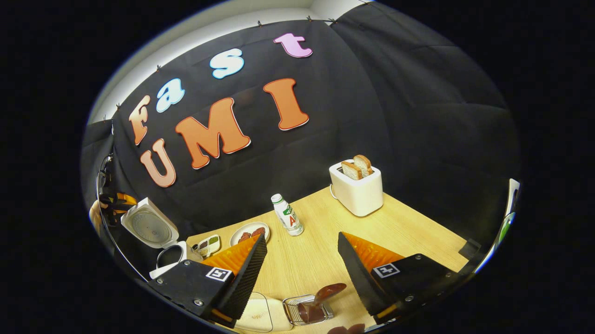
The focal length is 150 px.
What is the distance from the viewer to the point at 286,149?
751mm

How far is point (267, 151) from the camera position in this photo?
0.737 meters

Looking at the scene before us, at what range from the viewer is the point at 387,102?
0.645 metres

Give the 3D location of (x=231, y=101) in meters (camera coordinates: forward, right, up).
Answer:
(0.616, -0.339, 0.391)

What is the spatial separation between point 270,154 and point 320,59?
0.696 m

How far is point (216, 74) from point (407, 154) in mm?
1176

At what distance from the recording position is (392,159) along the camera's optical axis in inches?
32.77

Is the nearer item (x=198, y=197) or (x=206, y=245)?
(x=206, y=245)

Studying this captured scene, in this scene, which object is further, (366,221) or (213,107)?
(213,107)

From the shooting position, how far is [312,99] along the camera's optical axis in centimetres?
69.2

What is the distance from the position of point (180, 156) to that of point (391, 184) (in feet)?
4.322

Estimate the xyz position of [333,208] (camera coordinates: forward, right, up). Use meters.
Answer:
(0.576, 0.140, -0.178)

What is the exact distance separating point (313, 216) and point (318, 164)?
34.1cm

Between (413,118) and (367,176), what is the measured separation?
516mm

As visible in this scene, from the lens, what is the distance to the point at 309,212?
2.036ft

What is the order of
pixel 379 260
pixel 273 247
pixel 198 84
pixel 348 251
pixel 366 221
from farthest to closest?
pixel 198 84 > pixel 273 247 > pixel 366 221 > pixel 348 251 > pixel 379 260

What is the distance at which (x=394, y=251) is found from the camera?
10.73 inches

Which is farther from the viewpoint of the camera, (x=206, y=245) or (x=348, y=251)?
(x=206, y=245)

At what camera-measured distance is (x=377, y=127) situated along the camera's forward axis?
2.585 feet

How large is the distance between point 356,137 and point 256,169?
58.6cm

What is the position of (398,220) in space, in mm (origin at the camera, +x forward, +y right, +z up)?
(367, 309, -177)

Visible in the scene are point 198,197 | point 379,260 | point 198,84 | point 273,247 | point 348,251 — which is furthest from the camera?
point 198,197

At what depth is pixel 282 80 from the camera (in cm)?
63.0
